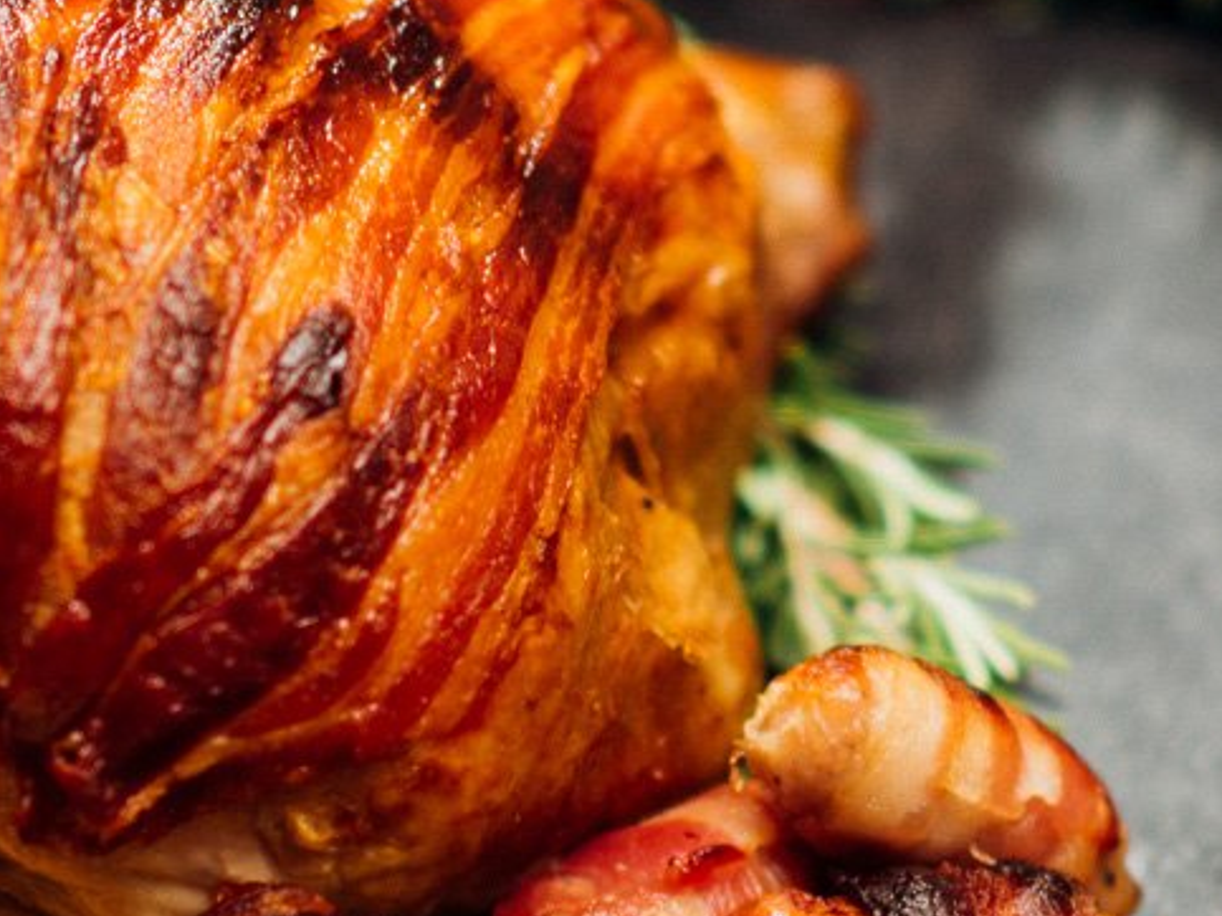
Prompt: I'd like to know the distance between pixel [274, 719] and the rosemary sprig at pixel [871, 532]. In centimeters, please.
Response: 12.5 cm

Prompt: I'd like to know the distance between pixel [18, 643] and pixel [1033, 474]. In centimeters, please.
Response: 17.1 cm

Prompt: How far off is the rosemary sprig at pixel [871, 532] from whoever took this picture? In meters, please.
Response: 0.551 m

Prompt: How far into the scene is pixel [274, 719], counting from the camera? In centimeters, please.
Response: 44.9 cm

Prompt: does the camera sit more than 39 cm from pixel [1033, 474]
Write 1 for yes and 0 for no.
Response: 1

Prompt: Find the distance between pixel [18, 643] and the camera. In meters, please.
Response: 0.449 m

